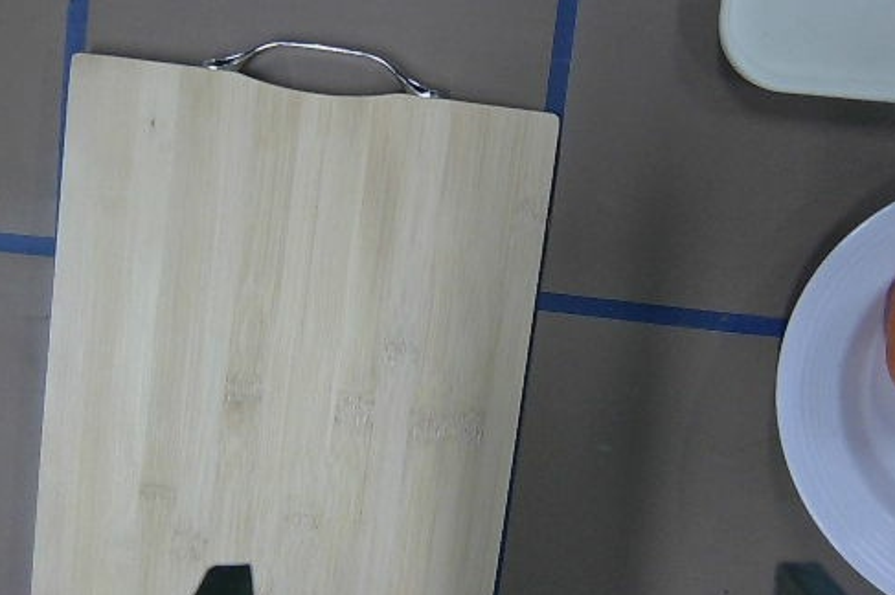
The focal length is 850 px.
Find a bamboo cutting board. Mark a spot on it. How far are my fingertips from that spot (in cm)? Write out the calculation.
Where the fingertips would meet: at (506, 587), depth ~ 16.0 cm
Bamboo cutting board: at (294, 289), depth ~ 43.0 cm
Ahead = object depth - fingertip depth = 43.0 - 16.0 = 27.0 cm
Right of the fingertips ~ -8.6 cm
Down from the fingertips ~ -5.4 cm
Total distance = sqrt(ahead**2 + right**2 + down**2) = sqrt(27.0**2 + (-8.6)**2 + (-5.4)**2) = 28.8 cm
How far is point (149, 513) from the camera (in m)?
0.445
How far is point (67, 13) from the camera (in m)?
0.427
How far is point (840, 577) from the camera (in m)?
0.460
